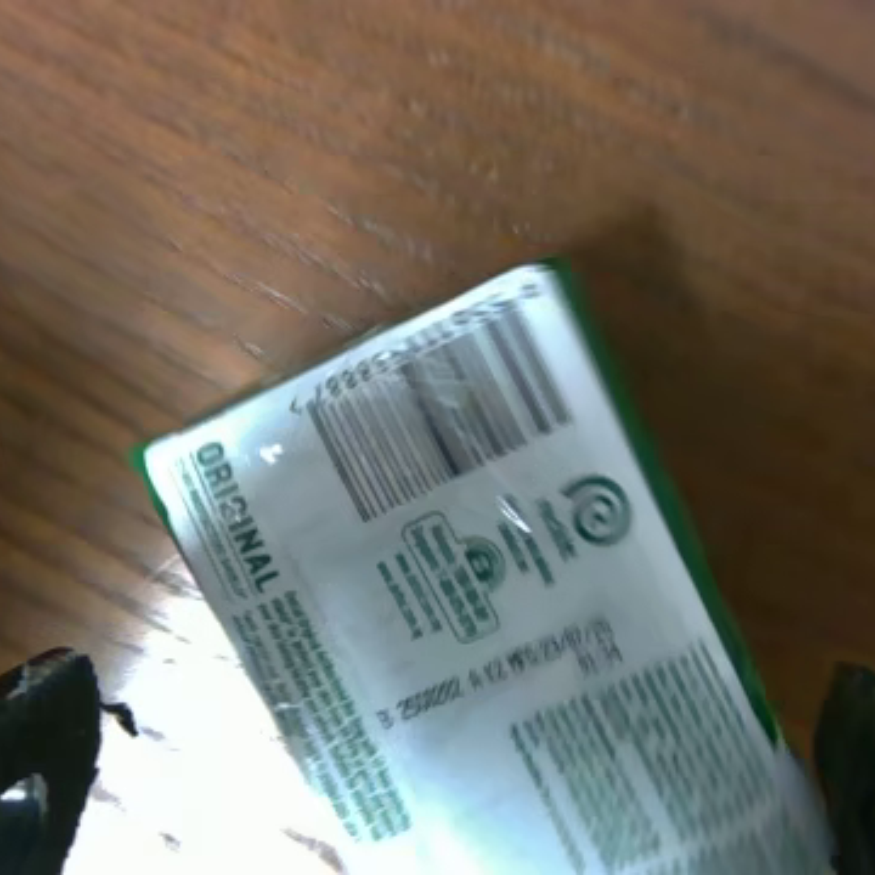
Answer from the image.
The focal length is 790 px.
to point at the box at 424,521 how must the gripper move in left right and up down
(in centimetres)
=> 0.2 cm to the left; 2.8 cm up
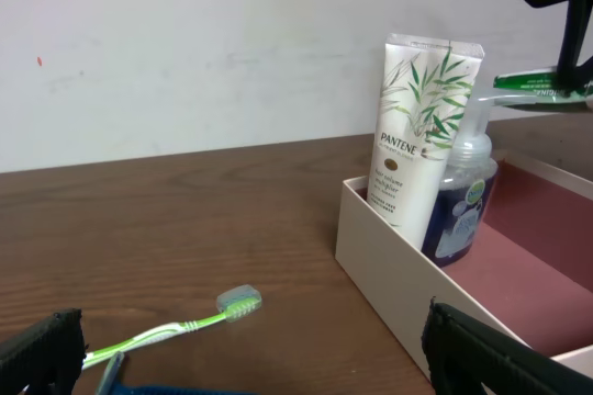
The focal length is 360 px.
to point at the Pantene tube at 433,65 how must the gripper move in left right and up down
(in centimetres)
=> 12.8 cm to the right; 4.8 cm up
